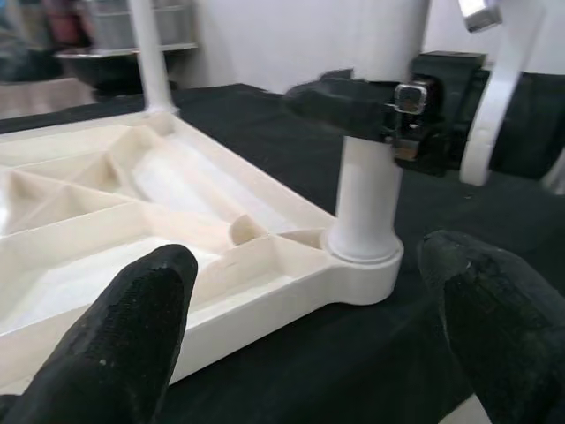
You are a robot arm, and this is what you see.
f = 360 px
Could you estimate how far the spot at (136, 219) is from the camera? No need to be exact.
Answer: 13 inches from the camera.
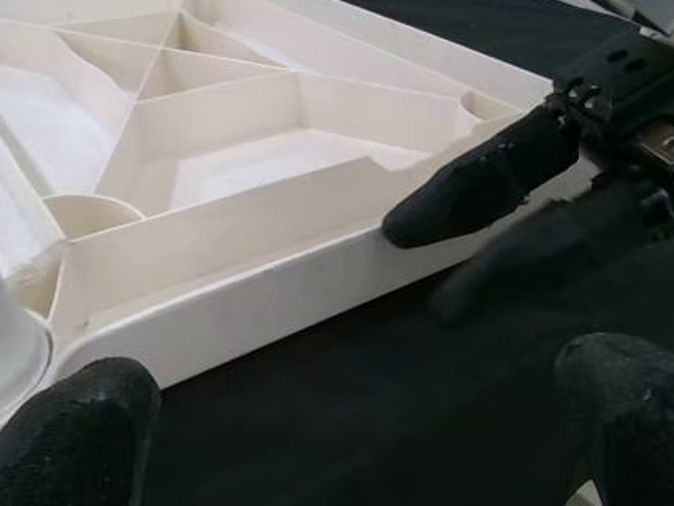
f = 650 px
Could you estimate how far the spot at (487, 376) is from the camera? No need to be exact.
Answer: 10 inches from the camera.
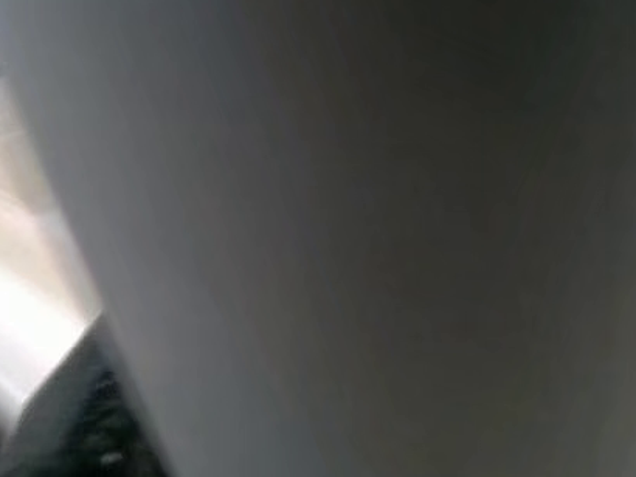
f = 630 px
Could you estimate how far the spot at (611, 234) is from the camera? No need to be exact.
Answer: 2 inches from the camera.
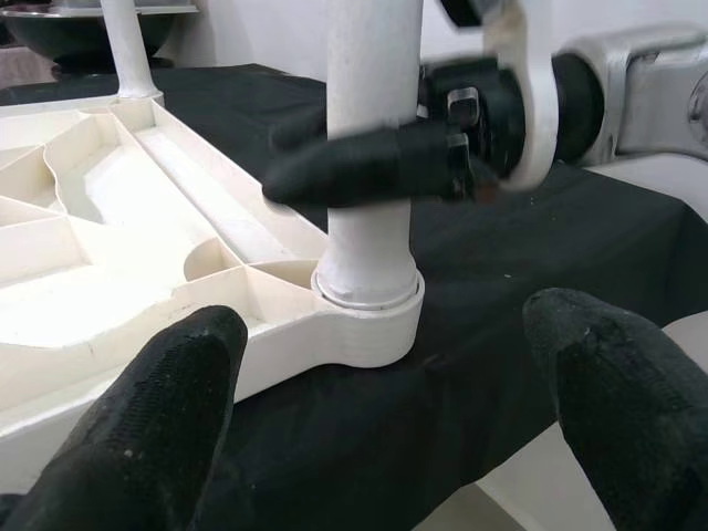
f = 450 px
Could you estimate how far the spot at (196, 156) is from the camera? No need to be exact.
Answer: 18 inches from the camera.
